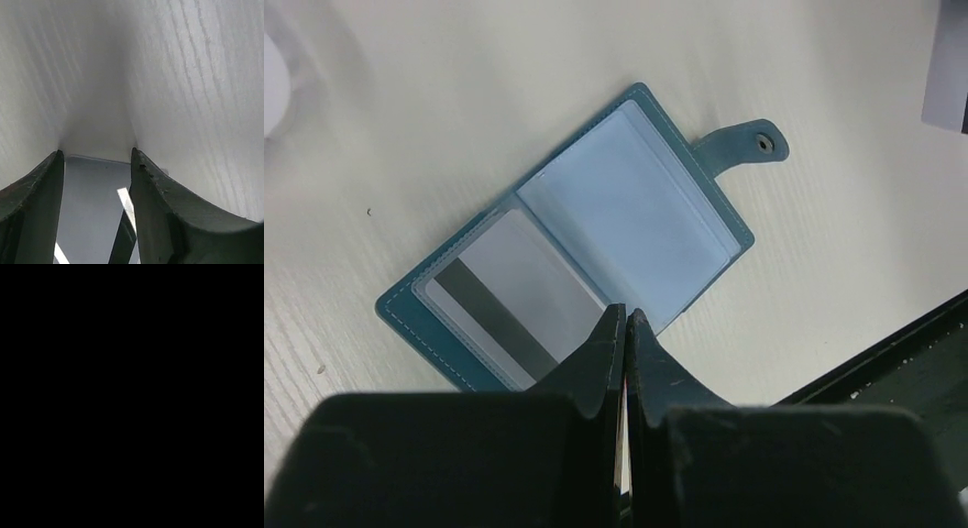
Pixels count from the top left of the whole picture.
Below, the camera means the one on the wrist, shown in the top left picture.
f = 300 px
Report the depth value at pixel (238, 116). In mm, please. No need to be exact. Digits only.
144
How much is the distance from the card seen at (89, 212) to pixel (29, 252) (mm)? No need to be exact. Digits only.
96
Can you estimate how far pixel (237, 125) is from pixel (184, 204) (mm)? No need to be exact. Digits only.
75
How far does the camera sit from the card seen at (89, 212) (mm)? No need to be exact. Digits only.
168
